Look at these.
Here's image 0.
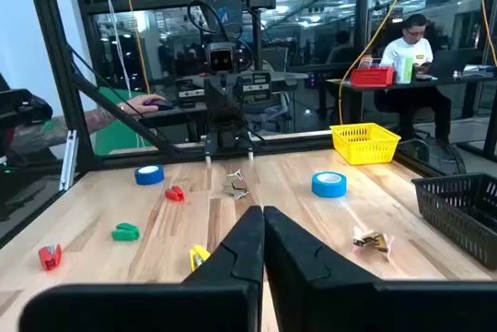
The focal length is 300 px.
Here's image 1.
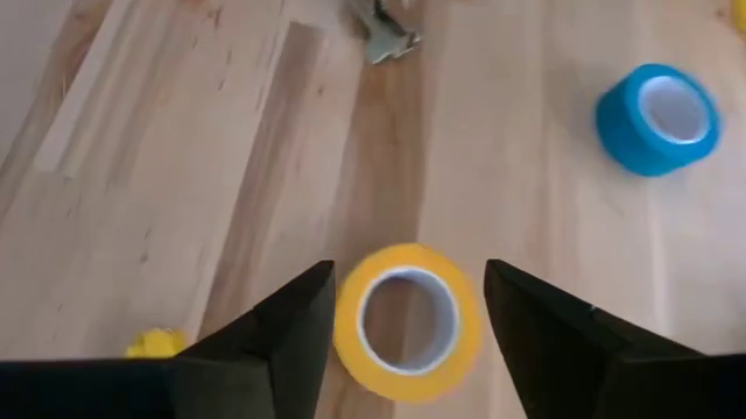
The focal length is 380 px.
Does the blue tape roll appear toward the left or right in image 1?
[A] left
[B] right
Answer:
[B] right
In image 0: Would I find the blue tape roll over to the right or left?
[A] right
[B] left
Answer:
[A] right
